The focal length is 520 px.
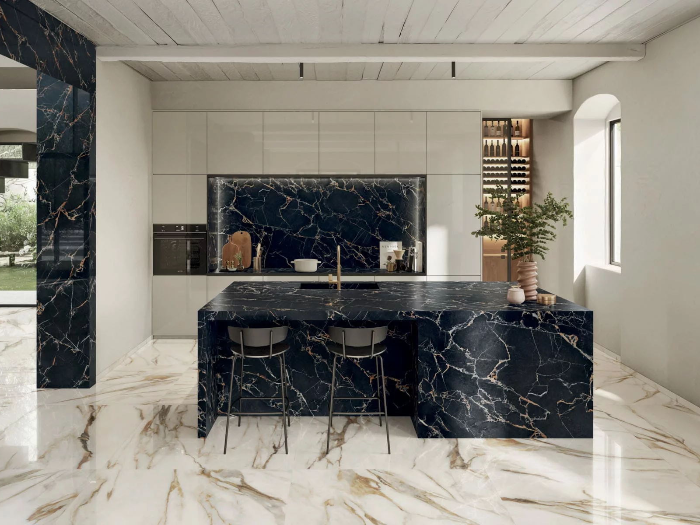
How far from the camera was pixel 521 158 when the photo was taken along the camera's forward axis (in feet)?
20.4

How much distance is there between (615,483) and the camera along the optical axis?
2.66 m

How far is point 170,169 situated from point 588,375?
4312 millimetres

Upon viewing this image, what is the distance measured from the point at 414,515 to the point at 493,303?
1.45 metres

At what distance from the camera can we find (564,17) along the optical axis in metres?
3.66

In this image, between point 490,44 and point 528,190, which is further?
point 528,190

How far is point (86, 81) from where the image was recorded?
3965 mm

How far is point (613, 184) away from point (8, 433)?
220 inches

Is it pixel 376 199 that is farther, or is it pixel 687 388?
pixel 376 199

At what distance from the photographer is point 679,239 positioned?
382cm

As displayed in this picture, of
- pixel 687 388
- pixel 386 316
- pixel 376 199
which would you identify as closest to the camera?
pixel 386 316

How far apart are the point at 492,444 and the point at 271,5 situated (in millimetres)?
3093

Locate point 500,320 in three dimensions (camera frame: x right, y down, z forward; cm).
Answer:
(90, 34, 314)

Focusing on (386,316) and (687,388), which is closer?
(386,316)

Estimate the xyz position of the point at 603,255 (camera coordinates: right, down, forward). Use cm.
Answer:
(262, -7, 548)

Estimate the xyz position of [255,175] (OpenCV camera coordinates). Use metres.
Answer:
(-0.99, -0.91, 5.46)

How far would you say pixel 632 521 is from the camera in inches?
91.4

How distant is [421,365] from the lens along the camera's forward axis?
3.15 metres

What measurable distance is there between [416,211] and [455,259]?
740mm

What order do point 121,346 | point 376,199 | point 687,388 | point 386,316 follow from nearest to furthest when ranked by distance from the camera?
point 386,316 → point 687,388 → point 121,346 → point 376,199

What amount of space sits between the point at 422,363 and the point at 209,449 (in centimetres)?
134

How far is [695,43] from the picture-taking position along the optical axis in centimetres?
364

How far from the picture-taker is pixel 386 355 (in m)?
3.44
